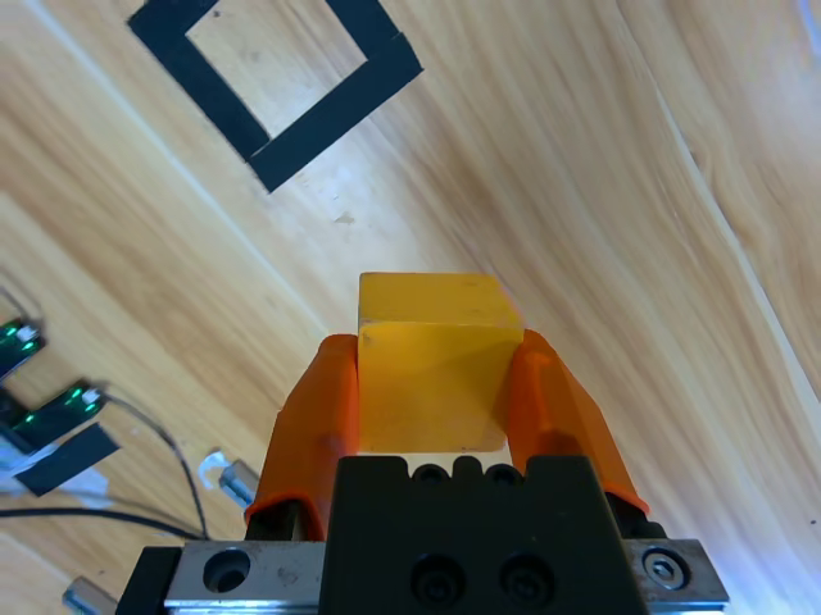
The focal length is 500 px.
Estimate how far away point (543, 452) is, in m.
0.10
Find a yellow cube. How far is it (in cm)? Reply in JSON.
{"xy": [440, 333], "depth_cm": 12.5}
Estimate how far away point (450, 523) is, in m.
0.07
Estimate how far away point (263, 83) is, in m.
0.25
